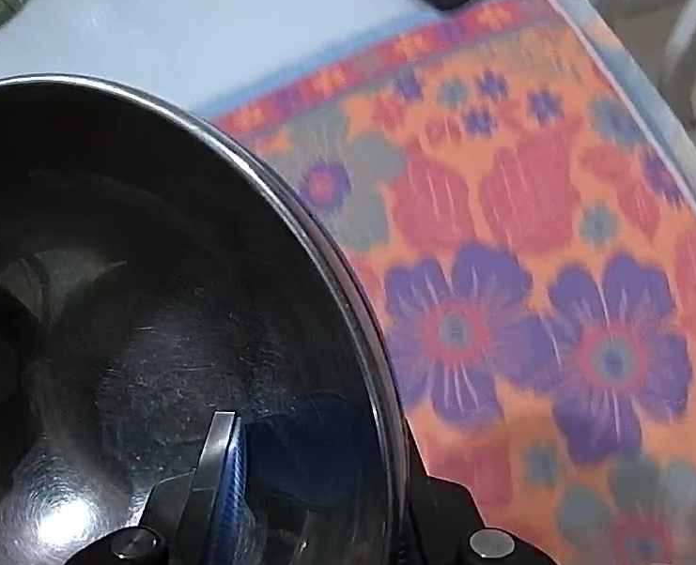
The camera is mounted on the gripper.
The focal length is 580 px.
Is the separation between point (228, 396) and the camera under 0.2 m? Reply YES or NO.
Answer: YES.
Who's farther from the camera here, point (665, 22) or point (434, 129)?
Answer: Point (665, 22).
How much is the distance from point (665, 22) to point (618, 246)? (Unit: meters)
Answer: 1.334 m.
Give me the range from the camera to point (622, 287). (Unit: meters)
Answer: 0.316 m.
